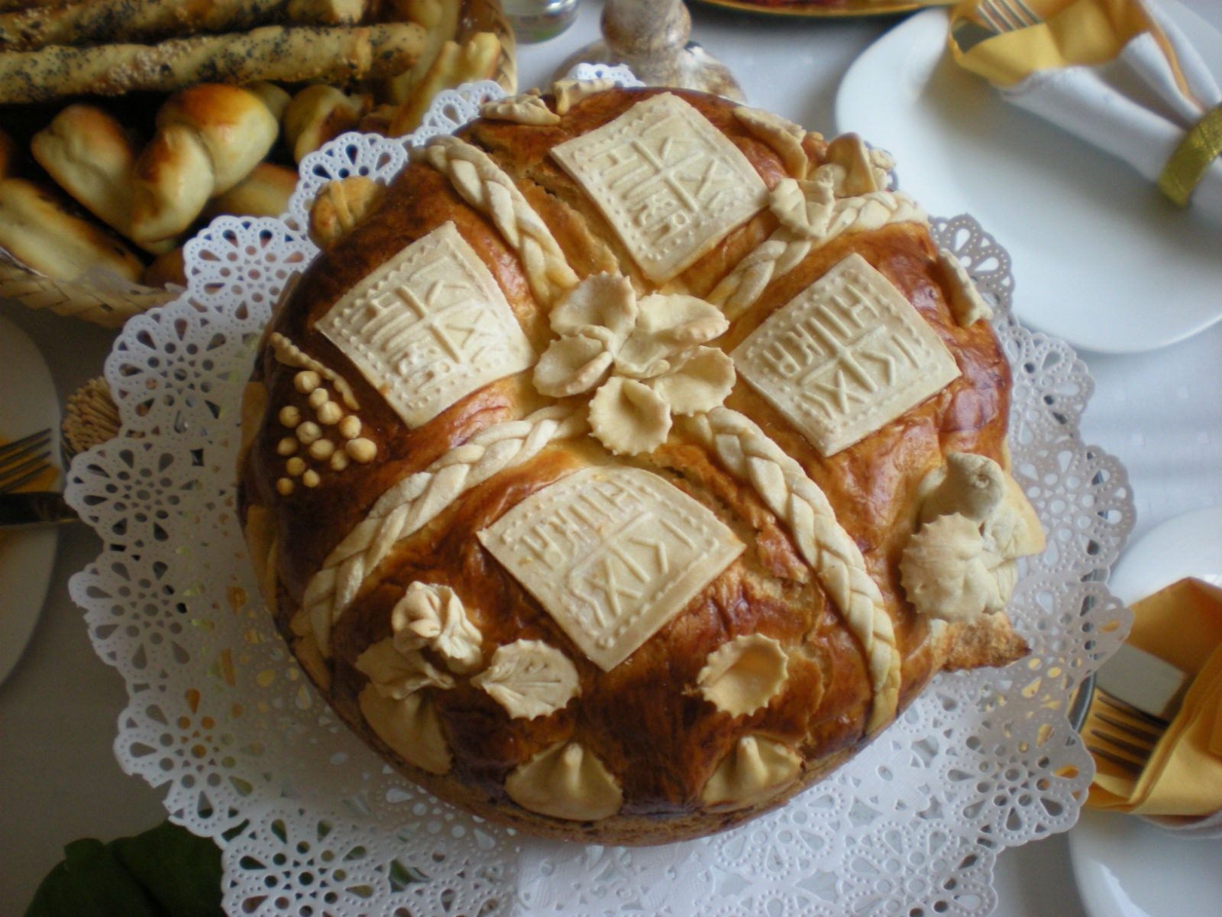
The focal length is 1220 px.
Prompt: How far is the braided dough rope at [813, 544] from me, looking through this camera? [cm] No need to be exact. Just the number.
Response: 42

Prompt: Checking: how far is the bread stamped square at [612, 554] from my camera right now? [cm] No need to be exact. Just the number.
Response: 41

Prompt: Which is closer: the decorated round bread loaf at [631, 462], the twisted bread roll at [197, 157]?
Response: decorated round bread loaf

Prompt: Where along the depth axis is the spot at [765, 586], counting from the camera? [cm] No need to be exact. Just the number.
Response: 42

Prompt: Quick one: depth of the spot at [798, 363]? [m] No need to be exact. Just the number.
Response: 0.45

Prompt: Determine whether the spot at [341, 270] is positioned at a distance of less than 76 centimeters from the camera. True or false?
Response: true

